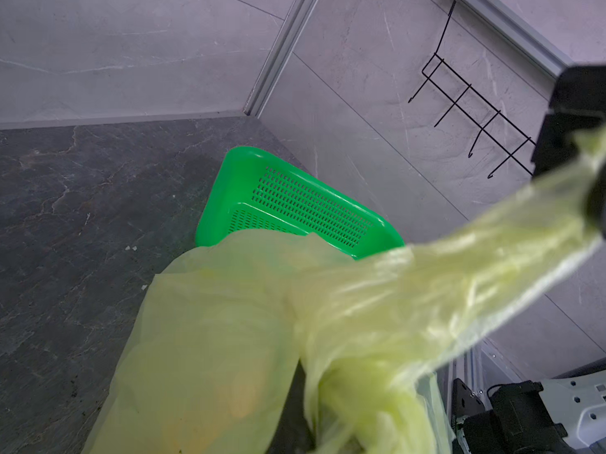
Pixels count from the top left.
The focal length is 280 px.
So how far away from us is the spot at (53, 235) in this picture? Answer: 31.7 cm.
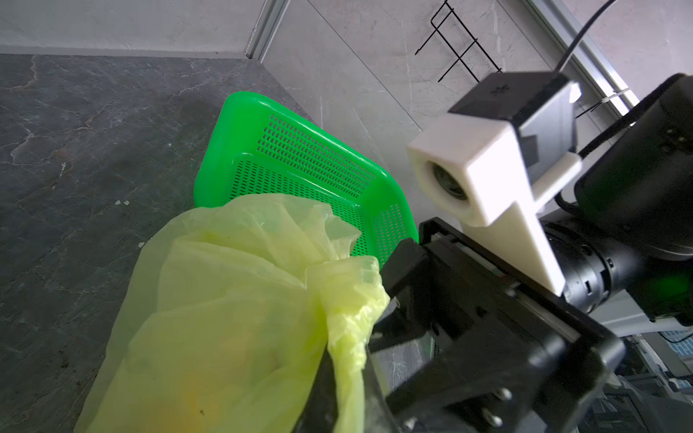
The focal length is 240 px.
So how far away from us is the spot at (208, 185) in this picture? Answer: 24.3 cm.
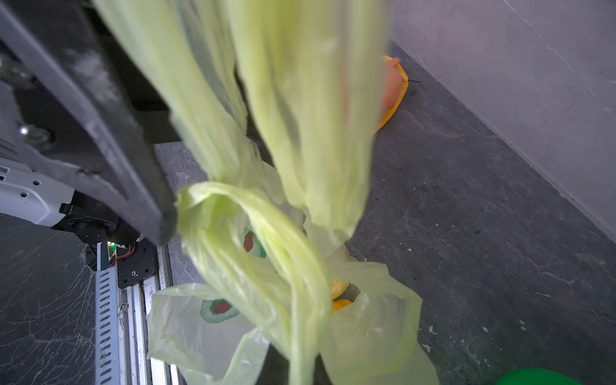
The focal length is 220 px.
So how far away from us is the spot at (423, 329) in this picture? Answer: 32.4 cm.
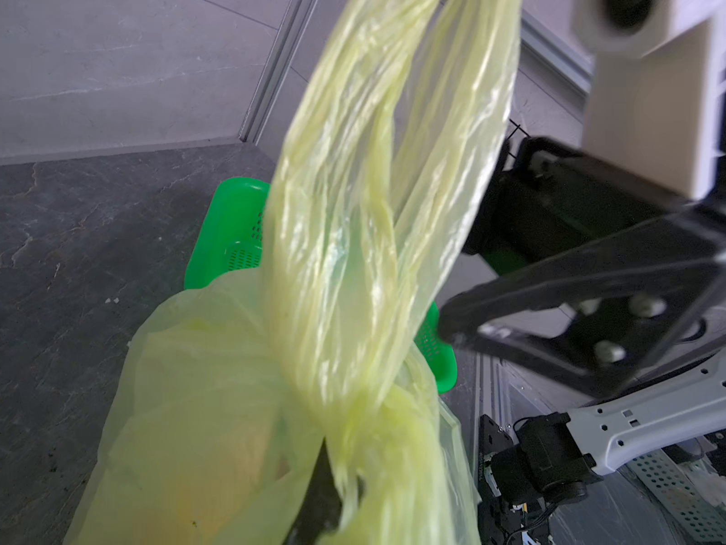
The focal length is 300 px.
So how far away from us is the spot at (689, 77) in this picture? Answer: 9.7 cm.
